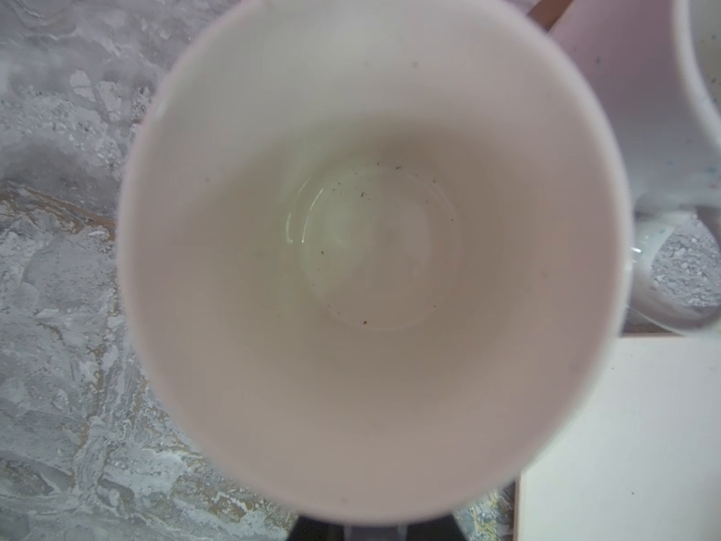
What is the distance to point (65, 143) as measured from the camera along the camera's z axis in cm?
18.2

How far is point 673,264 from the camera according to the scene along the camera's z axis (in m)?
0.161

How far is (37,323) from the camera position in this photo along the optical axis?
0.653ft

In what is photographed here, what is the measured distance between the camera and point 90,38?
0.173 metres

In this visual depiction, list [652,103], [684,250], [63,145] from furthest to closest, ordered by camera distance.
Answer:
[63,145], [684,250], [652,103]

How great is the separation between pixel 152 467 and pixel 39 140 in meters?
0.196

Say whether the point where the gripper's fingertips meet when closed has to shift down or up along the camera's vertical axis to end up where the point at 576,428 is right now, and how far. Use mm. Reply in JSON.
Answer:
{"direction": "down", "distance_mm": 38}

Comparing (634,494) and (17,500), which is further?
(17,500)

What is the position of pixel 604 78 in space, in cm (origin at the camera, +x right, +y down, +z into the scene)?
(6.7, -5.0, 7.9)

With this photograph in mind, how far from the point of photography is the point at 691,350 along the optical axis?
163 millimetres

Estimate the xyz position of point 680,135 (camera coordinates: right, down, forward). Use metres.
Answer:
(0.075, -0.030, 0.067)

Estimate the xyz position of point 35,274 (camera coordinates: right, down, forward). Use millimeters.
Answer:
(-196, 2, 195)

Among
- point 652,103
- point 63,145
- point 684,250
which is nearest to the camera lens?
point 652,103

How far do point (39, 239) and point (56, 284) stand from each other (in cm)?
2.6

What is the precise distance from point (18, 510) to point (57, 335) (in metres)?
0.122

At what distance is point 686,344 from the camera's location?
0.534 ft

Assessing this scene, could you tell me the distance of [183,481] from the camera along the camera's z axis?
0.206 meters

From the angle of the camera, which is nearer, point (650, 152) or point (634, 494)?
point (650, 152)

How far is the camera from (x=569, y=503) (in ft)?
0.595

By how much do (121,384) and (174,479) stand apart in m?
0.067

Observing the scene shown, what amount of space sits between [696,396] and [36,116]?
407 mm

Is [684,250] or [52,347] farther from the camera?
[52,347]

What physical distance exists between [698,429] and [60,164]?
39.9 cm

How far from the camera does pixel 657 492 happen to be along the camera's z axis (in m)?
0.176

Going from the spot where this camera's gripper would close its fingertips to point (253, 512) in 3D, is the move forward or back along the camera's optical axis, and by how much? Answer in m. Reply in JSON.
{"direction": "forward", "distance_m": 0.110}

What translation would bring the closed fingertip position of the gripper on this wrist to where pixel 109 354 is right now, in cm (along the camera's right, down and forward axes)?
(-15.9, -0.1, 10.3)

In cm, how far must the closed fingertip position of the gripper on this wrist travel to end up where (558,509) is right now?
17.1
